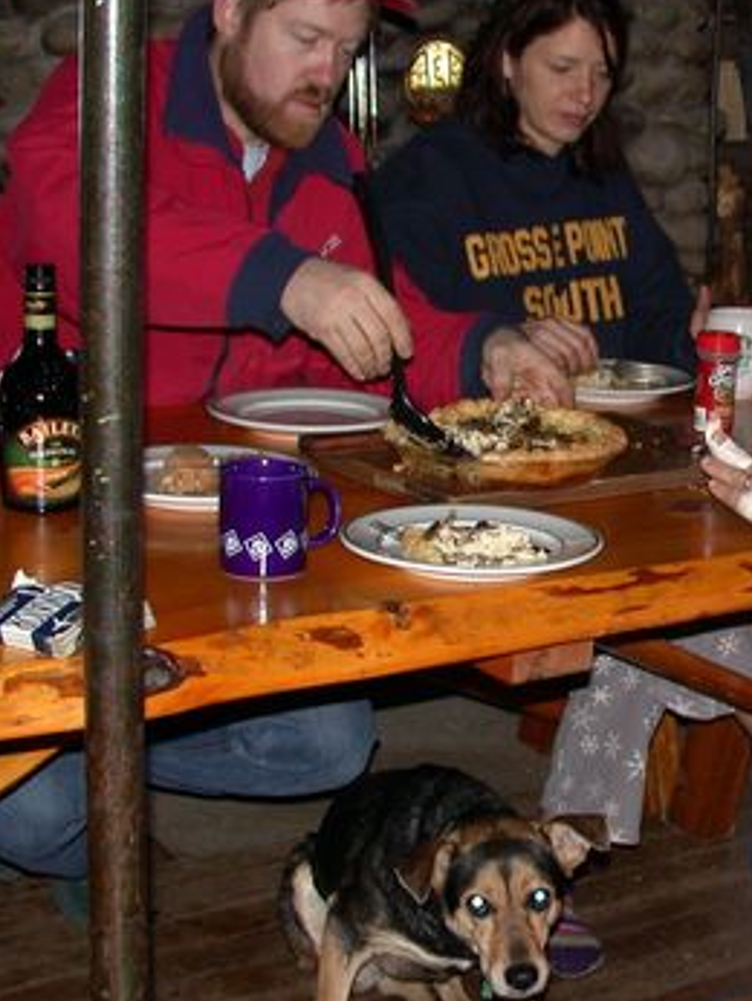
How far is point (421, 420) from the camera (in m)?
2.564
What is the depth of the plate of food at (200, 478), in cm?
229.5
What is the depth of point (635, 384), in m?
3.148
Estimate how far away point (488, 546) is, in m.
2.184
